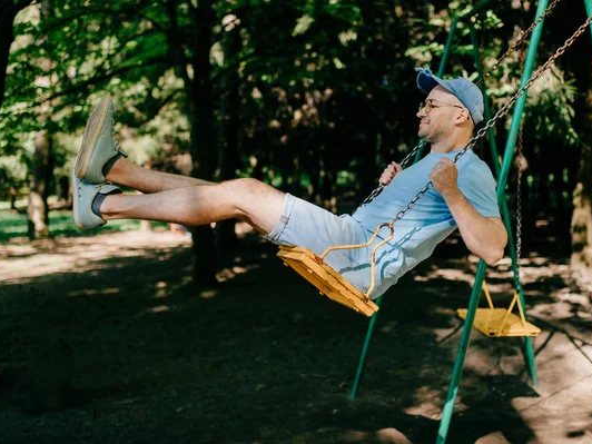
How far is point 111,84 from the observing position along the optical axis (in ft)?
37.3

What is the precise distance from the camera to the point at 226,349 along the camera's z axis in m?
7.00

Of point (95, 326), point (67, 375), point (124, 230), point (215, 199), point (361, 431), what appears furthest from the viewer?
point (124, 230)

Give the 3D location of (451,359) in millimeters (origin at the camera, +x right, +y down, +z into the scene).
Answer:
(1649, 1466, 6404)

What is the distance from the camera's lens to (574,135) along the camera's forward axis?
8989mm

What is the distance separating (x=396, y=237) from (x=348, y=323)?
493 centimetres

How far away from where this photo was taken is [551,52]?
9.96 meters

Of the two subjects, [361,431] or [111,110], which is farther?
[361,431]

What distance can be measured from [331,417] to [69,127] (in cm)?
726

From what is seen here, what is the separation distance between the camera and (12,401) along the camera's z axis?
17.5ft

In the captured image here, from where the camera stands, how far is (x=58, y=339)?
740 cm

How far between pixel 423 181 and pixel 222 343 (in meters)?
4.63

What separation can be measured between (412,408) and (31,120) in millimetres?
7203

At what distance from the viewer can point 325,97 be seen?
16267 millimetres

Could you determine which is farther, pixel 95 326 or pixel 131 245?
pixel 131 245

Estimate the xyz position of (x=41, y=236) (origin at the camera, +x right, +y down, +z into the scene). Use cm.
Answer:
(-695, 40, 1677)

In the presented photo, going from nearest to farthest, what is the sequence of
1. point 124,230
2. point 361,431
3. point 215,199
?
point 215,199, point 361,431, point 124,230

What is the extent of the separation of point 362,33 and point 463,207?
24.2ft

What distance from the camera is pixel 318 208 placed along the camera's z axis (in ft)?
10.1

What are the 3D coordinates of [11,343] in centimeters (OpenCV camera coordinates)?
(-335, 143, 722)

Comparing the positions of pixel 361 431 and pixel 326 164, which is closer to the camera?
pixel 361 431

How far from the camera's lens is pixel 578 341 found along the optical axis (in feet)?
22.1

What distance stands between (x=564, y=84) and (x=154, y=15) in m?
6.58
